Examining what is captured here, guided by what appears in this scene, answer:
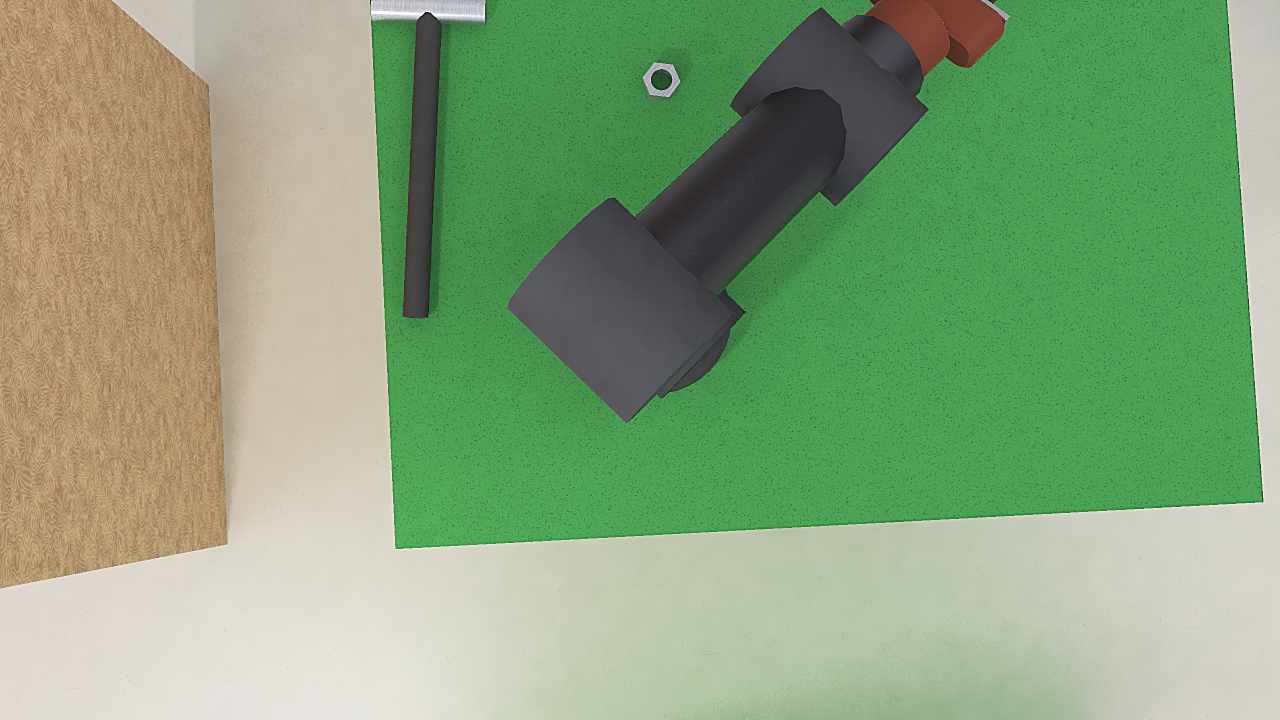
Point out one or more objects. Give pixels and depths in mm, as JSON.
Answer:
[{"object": "nut", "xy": [661, 69], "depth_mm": 1783}]

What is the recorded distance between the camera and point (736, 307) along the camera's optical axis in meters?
1.653

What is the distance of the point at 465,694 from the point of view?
2.503m

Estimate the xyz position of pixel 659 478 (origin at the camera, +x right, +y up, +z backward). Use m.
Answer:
(0.019, -0.114, -1.776)

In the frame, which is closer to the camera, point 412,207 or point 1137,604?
point 412,207

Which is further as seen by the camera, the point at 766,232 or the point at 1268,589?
the point at 1268,589

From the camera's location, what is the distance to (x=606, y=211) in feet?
4.211

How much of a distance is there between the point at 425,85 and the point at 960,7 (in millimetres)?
533

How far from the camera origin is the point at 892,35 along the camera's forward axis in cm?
148.3

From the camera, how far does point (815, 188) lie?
56.25 inches

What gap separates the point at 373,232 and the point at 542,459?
2.802ft

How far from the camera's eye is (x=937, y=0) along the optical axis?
1.530 m

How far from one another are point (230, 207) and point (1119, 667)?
1.372 metres

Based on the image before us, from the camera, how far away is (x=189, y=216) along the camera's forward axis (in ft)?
7.865

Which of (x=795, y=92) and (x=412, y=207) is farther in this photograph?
(x=412, y=207)

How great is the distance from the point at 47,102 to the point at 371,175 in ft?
2.449

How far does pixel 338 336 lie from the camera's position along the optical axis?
2.531 m

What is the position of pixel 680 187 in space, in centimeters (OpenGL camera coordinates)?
(3.0, 12.7, -135.7)
